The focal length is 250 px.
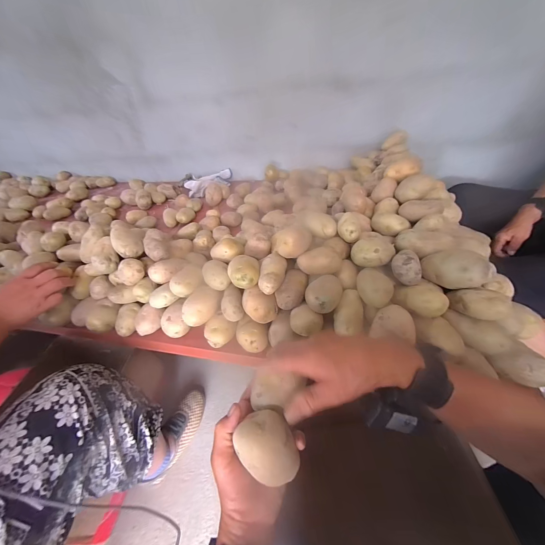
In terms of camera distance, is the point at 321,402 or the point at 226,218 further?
the point at 226,218

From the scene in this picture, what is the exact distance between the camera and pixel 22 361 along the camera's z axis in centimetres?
88.0

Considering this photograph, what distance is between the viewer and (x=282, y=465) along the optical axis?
0.232m

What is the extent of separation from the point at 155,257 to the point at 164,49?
0.744 meters

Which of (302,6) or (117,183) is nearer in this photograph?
(302,6)

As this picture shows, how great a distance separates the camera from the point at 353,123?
926 millimetres

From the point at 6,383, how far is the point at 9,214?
0.624 metres

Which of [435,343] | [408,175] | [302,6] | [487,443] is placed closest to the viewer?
[487,443]

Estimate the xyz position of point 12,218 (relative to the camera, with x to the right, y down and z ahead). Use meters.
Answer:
(-0.981, -0.203, 0.928)

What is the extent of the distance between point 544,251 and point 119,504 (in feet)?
4.007

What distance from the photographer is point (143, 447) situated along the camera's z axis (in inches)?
18.10

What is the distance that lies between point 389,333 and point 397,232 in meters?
0.217

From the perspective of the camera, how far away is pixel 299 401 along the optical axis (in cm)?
25.0

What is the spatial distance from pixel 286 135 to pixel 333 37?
0.997ft

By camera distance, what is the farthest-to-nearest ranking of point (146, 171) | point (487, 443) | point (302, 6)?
point (146, 171) → point (302, 6) → point (487, 443)

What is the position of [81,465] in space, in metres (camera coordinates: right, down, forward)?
(-0.270, 0.273, 0.348)

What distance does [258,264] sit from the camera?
44.3 centimetres

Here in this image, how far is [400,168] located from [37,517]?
838 mm

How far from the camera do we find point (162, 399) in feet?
2.368

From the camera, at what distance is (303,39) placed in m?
0.756

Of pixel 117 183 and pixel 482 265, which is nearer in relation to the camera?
pixel 482 265

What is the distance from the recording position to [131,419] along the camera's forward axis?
427 mm

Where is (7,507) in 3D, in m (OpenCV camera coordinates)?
(-0.299, 0.266, 0.278)
